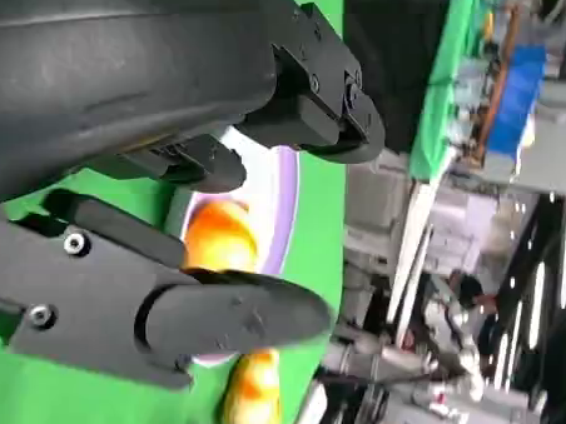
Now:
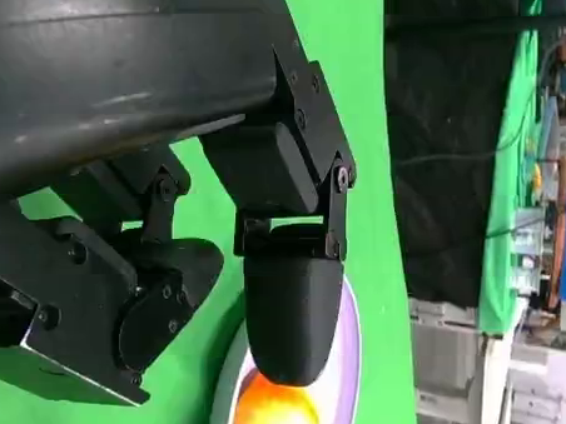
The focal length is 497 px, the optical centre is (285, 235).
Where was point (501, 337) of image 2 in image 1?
[428, 182]
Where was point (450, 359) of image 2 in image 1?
[379, 200]
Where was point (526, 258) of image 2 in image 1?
[463, 109]
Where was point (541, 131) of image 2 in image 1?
out of view
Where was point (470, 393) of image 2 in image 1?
[393, 230]
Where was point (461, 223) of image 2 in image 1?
[406, 69]
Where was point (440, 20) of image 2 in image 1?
out of view
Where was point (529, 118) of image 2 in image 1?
out of view
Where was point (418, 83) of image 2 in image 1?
out of view
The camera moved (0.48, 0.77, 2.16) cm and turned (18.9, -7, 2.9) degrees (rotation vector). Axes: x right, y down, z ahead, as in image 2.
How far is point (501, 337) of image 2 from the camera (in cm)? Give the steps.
Match in image 1: (428, 182)
Lens distortion: small
With the camera's turn undone = (428, 182) rotated by (-18.9, 7, -2.9) degrees = (501, 340)
Disparity in y = 340 - 337 = 3 px, too small to triangulate
Estimated depth ≈ 112.3 cm
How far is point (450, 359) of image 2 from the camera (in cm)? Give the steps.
Match in image 1: (379, 200)
Lens distortion: small
With the camera's turn undone = (379, 200) rotated by (-18.9, 7, -2.9) degrees = (451, 362)
Disparity in y = 362 - 359 = 3 px, too small to triangulate
Estimated depth ≈ 139.9 cm
